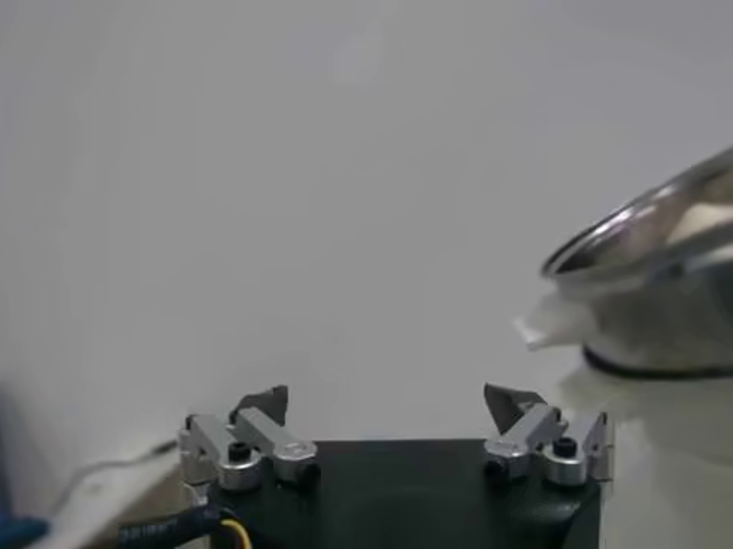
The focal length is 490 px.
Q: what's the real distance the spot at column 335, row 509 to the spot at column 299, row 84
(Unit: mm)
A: 640 millimeters
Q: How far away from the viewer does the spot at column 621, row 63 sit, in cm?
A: 63.3 centimeters
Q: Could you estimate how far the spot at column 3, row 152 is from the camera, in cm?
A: 72.4 centimeters
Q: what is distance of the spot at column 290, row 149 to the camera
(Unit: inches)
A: 26.9 inches
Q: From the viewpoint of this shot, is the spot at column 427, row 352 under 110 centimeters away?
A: Yep
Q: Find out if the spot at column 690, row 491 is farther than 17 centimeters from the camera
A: Yep
